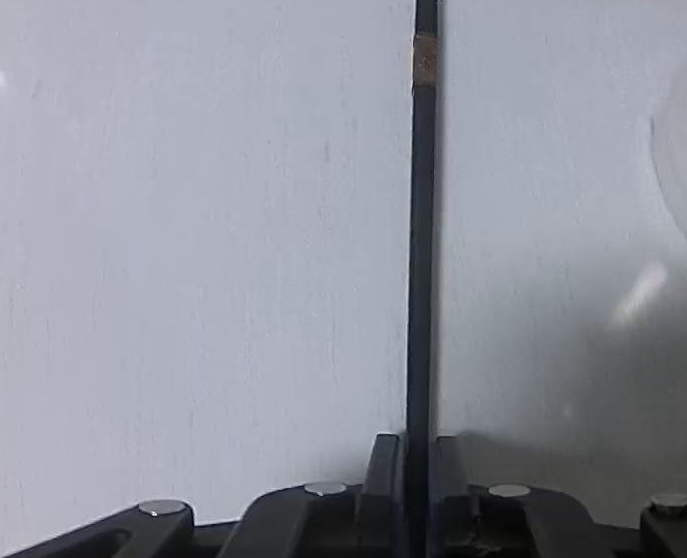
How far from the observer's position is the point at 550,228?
201 millimetres

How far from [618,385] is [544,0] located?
0.431 ft

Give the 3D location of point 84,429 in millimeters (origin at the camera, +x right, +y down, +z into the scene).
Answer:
(-65, 37, 176)

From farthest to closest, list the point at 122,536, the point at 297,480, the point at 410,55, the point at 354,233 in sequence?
the point at 410,55 → the point at 354,233 → the point at 297,480 → the point at 122,536

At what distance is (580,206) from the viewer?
204 mm

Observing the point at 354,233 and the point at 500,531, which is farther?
the point at 354,233

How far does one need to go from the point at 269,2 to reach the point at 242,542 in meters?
0.186

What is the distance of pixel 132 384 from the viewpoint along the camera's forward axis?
0.594 ft

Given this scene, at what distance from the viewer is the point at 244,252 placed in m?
0.195

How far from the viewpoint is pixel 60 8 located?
8.94 inches

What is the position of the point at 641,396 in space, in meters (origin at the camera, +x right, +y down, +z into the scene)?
(0.077, 0.031, 0.183)

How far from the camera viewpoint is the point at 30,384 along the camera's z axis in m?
0.180

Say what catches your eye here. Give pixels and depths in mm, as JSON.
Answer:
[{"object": "thin black chopstick", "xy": [421, 211], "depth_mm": 200}]

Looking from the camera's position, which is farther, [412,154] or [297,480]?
[412,154]

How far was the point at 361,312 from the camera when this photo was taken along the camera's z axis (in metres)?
0.190

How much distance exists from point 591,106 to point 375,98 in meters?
0.066

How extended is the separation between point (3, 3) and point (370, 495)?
0.213 meters

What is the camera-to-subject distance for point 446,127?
212mm
